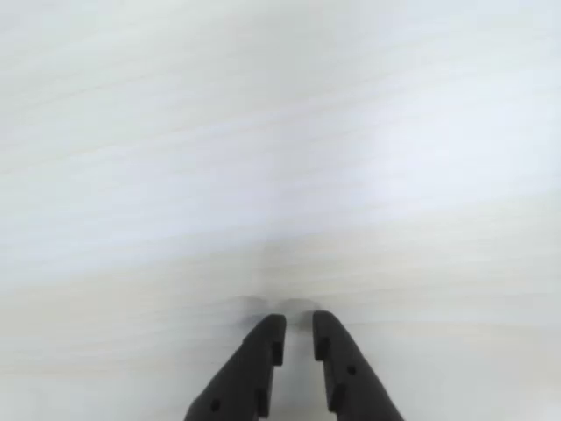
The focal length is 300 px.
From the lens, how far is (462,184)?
11.1 centimetres

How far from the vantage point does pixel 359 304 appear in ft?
0.39

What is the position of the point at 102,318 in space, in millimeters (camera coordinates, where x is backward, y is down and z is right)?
(-136, 39, -68)

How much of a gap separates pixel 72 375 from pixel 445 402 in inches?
6.14

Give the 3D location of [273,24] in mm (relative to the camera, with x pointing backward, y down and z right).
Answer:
(-123, -83, 7)

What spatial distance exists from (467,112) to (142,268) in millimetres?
141

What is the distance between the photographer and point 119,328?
134mm

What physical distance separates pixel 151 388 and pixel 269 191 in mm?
98

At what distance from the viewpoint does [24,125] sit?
14.2 centimetres

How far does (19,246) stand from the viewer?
14.3cm

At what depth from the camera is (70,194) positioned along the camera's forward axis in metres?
0.14

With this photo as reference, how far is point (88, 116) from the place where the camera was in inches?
5.37

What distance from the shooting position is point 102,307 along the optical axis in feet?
0.45

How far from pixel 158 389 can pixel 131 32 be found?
0.508ft

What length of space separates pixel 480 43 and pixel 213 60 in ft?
0.33

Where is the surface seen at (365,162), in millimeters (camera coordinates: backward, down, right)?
(-116, -26, 42)

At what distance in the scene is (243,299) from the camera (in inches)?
4.92

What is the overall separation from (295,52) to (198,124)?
48 mm
